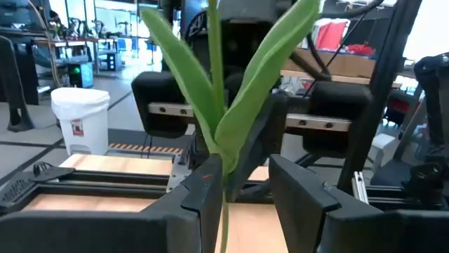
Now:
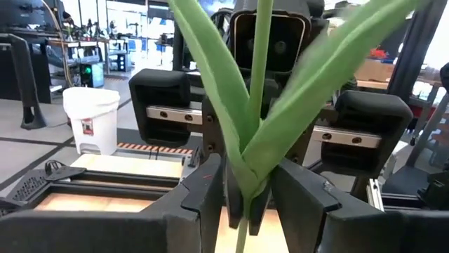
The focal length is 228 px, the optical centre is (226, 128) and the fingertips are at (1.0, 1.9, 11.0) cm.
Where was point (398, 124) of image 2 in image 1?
[362, 110]
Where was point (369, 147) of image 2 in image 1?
[340, 130]
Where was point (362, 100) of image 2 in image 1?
[328, 89]
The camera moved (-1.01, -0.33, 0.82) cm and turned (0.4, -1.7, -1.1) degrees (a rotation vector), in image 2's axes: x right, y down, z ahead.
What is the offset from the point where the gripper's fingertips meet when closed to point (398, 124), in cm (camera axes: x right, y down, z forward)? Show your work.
Match in image 1: (362, 110)
Lens distortion: small, but the shift is too small to rely on once the turn is undone
Depth ≈ 14.1 cm
Right of the camera ≈ 10.8 cm
Down from the camera ≈ -0.3 cm
Offset = (right, down, depth) - fingertips = (10.8, -0.3, 14.1) - (1.0, 1.9, 11.0) = (9.8, -2.2, 3.1) cm
Would the fingertips close on that exact spot? no
